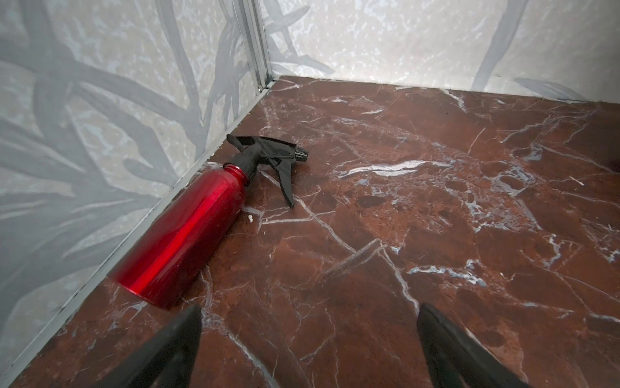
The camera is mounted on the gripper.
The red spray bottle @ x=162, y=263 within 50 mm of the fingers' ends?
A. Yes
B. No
B
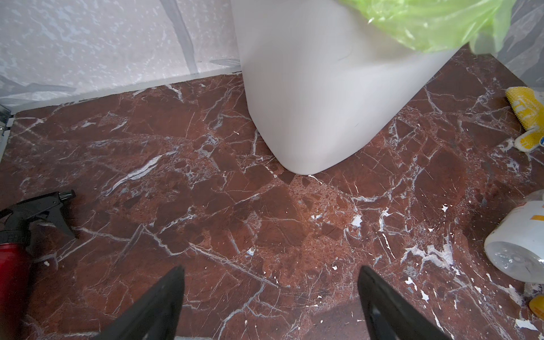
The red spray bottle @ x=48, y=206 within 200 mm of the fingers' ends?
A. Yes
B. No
B
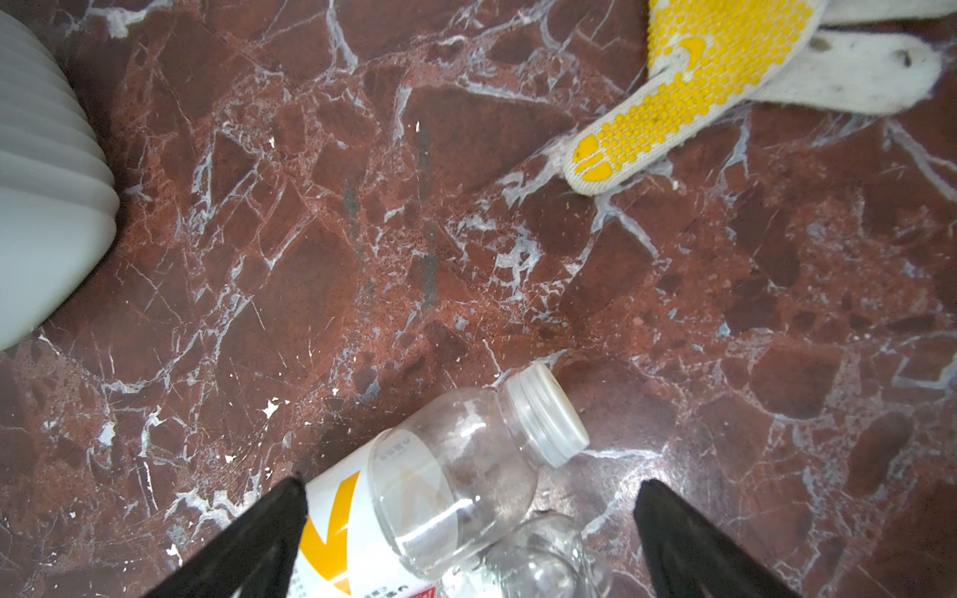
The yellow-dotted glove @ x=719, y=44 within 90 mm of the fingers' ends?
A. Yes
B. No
B
